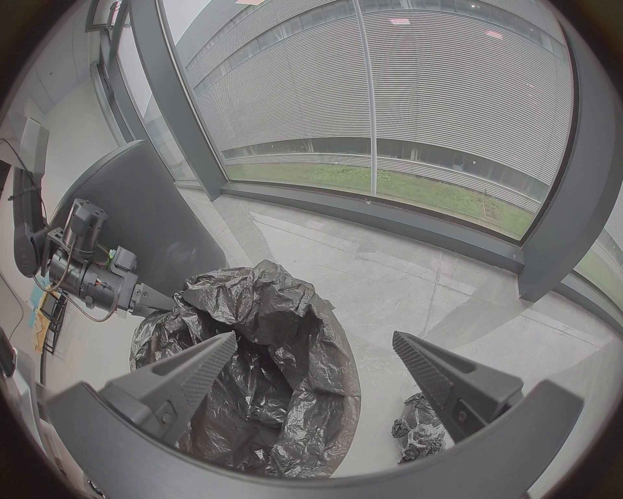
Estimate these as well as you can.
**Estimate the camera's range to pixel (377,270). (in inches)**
about 16.5 in

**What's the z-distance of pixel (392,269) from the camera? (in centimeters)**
about 41.0 cm

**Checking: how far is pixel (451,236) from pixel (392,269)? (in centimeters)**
about 19.4 cm

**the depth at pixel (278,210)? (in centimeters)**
about 69.9 cm

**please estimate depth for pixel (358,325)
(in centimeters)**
about 34.3 cm

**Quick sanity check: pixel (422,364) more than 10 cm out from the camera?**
no

